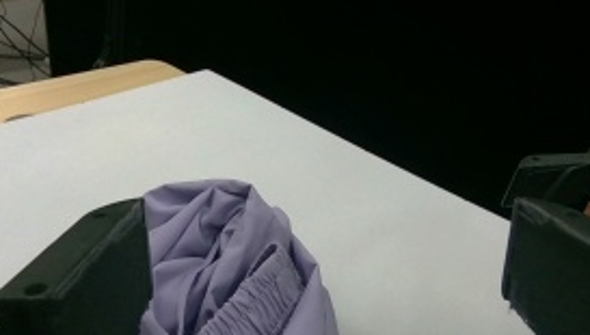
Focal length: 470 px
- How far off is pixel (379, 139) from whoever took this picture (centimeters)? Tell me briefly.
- From the viewpoint of this photo, pixel (379, 139) is 114.5 cm away.
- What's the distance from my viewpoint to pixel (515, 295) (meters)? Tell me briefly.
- Pixel (515, 295) has a depth from the camera of 0.085 m.
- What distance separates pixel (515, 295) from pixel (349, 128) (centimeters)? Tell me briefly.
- Pixel (515, 295) and pixel (349, 128) sit about 110.3 cm from each other.
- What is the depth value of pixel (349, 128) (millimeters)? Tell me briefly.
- From where the picture was taken, pixel (349, 128) is about 1178 mm away.
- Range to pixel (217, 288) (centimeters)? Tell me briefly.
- From the lens, pixel (217, 288) is about 23.8 cm away.
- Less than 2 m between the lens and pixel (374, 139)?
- yes
